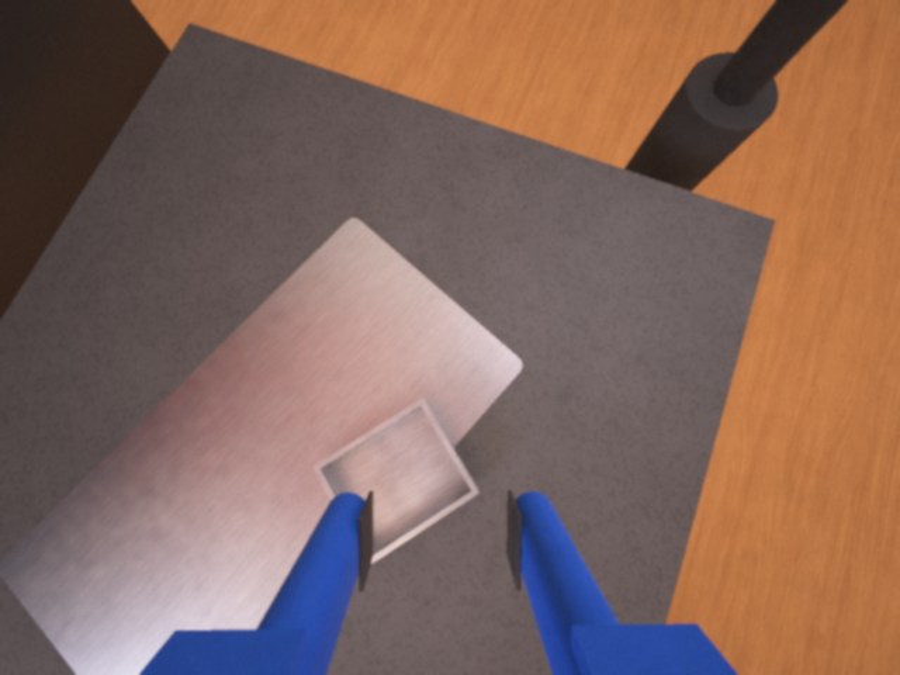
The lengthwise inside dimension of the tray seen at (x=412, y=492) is 9.6 cm.
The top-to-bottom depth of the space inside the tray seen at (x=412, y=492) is 2.3 cm.
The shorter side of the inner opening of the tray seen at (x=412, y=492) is 8.0 cm.
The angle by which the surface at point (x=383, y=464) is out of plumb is 90 degrees.
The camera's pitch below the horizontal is 79 degrees.
